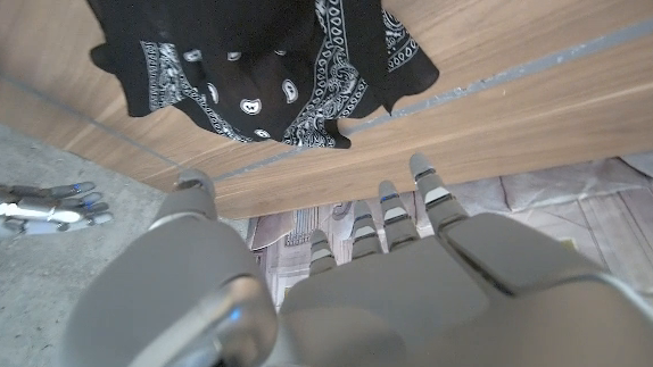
Q1. What distance is the spot at pixel (52,24) from the camera at? Round it. Answer in a sentence.
A1. The distance from the camera to the spot at pixel (52,24) is 38 centimetres.

Q2. The spot at pixel (190,151) to the spot at pixel (315,174), how far? Round it. Answer in a sentence.
A2. The direct distance between the spot at pixel (190,151) and the spot at pixel (315,174) works out to 29 centimetres.

Q3. The spot at pixel (327,172) and the spot at pixel (190,151): which one is nearer to the camera? Answer in a sentence.
A3. Comparing the spot at pixel (327,172) with the spot at pixel (190,151), the nearer to the camera is the spot at pixel (327,172).

Q4. Distance from the spot at pixel (587,64) to the spot at pixel (327,172)? Round it. Answer in a sentence.
A4. Between the spot at pixel (327,172) and the spot at pixel (587,64), the distance is 35 centimetres.

Q5. Compute the depth of the spot at pixel (587,64) in camera coordinates. Round it. Answer in a sentence.
A5. From the lens, the spot at pixel (587,64) is about 22 centimetres away.

